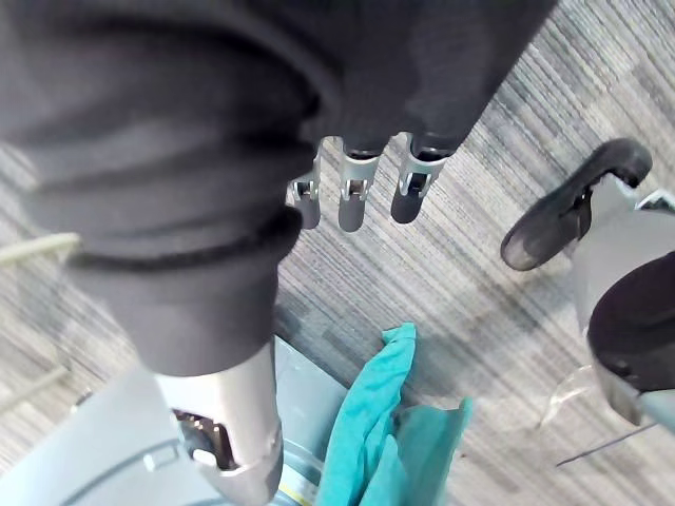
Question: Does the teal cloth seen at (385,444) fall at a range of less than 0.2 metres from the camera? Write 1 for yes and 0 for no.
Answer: 0

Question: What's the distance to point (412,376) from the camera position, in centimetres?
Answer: Close to 57.3 centimetres.

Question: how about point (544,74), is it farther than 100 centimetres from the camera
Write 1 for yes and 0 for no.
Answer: 0

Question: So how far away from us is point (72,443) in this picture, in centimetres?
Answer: 31.7 centimetres.

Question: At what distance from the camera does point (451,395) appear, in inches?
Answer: Its depth is about 22.8 inches.

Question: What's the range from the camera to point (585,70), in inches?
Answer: 15.0 inches or so.

